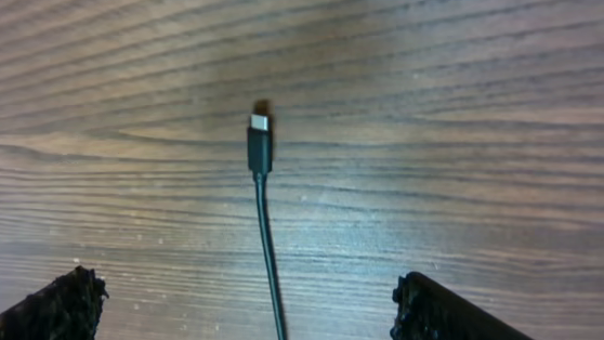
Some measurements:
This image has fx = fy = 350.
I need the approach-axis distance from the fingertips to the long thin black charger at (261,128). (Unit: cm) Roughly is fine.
Approx. 8 centimetres.

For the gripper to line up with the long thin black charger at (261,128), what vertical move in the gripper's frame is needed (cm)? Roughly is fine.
2 centimetres up in the wrist view.

